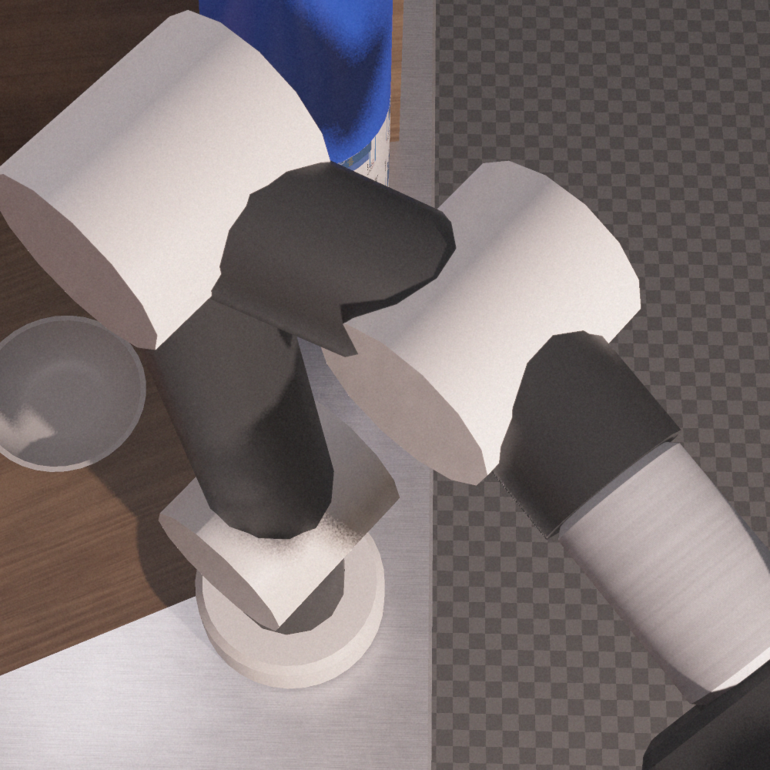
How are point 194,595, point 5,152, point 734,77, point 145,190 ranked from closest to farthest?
point 145,190 < point 194,595 < point 5,152 < point 734,77

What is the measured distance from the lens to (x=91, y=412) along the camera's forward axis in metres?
0.938

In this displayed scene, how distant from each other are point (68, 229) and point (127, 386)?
1.424 ft

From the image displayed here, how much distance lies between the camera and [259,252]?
528 millimetres

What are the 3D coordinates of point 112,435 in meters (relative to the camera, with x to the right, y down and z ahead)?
(-0.148, 0.027, 0.927)

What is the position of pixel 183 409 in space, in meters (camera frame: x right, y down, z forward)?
(-0.074, 0.009, 0.631)

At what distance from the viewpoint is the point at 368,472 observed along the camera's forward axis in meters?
0.747

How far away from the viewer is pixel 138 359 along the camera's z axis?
93.2 centimetres

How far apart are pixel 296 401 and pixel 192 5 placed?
297 mm

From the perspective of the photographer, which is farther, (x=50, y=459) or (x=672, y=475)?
(x=50, y=459)

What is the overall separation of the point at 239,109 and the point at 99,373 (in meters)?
0.449

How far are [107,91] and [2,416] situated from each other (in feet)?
1.437

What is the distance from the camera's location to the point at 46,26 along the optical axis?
865 millimetres

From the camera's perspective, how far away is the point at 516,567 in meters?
1.685

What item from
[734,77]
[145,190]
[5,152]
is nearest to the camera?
[145,190]

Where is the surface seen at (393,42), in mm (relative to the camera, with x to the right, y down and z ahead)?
(4, -185, 920)

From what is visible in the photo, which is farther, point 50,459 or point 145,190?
point 50,459

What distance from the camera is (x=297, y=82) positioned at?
757mm

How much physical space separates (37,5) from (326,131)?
16.9 centimetres

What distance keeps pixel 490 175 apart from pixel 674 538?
13.3cm

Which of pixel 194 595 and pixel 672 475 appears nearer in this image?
pixel 672 475

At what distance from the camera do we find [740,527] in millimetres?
538

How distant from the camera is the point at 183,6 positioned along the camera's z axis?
33.98 inches
